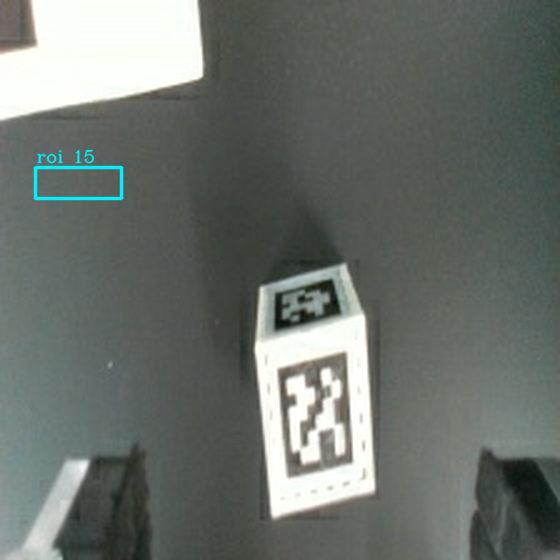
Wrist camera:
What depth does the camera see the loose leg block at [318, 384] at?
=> 11.1 centimetres
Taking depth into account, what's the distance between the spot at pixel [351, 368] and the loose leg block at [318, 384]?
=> 0.9 centimetres
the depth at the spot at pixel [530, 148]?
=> 13.4 centimetres
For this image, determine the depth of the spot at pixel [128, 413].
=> 14.4 centimetres
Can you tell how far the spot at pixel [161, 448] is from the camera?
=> 14.6 centimetres
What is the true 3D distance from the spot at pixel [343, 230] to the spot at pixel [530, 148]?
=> 6.5 centimetres
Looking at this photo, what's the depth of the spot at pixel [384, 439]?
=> 14.8 centimetres
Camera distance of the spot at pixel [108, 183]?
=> 13.1 centimetres
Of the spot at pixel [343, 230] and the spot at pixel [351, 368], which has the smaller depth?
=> the spot at pixel [351, 368]
